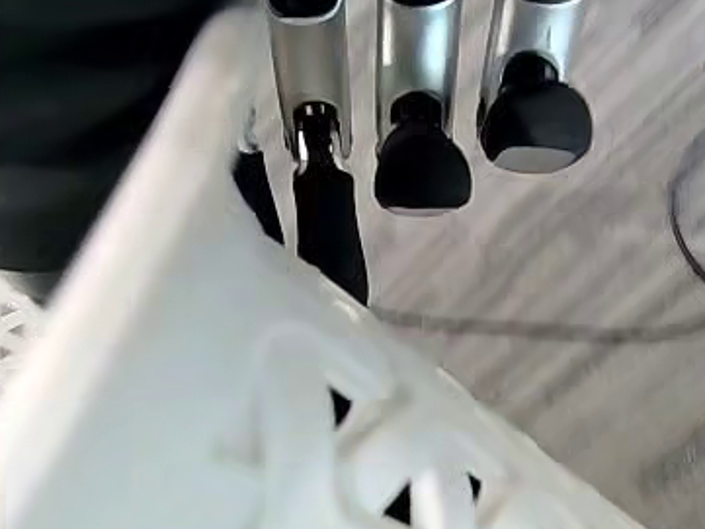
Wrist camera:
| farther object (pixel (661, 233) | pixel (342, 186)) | pixel (661, 233) |
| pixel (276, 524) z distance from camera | 6.1 centimetres |
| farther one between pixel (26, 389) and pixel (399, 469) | pixel (399, 469) |
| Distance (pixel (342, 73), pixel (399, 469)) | 7.3 centimetres |
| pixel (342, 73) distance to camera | 11.4 centimetres |
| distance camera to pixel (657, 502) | 62.6 centimetres |
